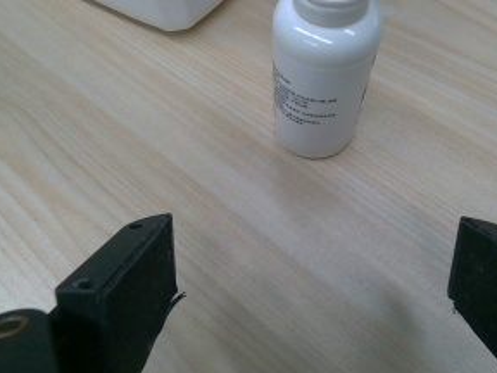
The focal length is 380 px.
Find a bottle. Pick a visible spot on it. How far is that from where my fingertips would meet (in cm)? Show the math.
Where the fingertips would meet: at (305, 228), depth ≈ 11.2 cm
Bottle: at (328, 30), depth ≈ 9.8 cm
Ahead = object depth - fingertip depth = 9.8 - 11.2 = -1.4 cm
Right of the fingertips ≈ 0.5 cm
Down from the fingertips ≈ -5.3 cm
Distance = sqrt(ahead^2 + right^2 + down^2) = sqrt((-1.4)^2 + 0.5^2 + (-5.3)^2) = 5.5 cm
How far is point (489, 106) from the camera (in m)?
0.154
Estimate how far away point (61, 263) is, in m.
0.125
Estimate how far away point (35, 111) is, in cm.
15.3
